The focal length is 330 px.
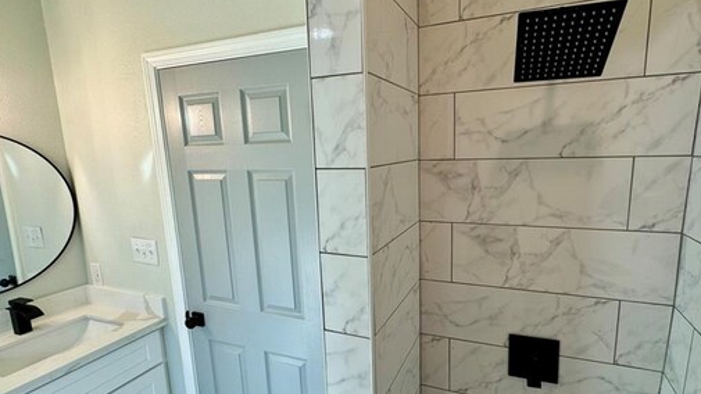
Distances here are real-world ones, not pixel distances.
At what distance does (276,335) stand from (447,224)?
842 mm

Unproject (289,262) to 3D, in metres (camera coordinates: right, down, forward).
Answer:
(-0.22, 0.25, 1.29)

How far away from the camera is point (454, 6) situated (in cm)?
91

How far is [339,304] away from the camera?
2.59 feet

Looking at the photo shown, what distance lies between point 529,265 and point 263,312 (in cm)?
102

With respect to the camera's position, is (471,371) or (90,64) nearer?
(471,371)

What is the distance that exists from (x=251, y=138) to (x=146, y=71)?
577mm

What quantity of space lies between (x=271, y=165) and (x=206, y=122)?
13.7 inches

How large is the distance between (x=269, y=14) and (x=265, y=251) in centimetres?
85

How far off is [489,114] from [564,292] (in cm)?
54

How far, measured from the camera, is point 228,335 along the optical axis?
4.90 feet

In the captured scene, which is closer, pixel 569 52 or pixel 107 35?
pixel 569 52

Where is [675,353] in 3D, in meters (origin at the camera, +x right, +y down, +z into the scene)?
(0.81, 0.39, 0.74)

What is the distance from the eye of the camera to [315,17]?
739mm

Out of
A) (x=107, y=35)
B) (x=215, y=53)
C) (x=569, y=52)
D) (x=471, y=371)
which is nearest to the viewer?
(x=569, y=52)

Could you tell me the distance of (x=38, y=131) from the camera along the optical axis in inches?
69.4

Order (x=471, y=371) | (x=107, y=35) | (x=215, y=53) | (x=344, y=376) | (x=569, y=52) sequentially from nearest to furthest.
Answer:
1. (x=569, y=52)
2. (x=344, y=376)
3. (x=471, y=371)
4. (x=215, y=53)
5. (x=107, y=35)

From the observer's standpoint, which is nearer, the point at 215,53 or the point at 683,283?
the point at 683,283

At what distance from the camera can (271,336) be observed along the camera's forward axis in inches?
54.3

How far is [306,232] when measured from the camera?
4.08ft

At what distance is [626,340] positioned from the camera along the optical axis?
2.69ft

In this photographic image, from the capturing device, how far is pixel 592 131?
0.80 meters

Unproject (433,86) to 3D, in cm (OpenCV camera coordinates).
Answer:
(25, -32, 96)
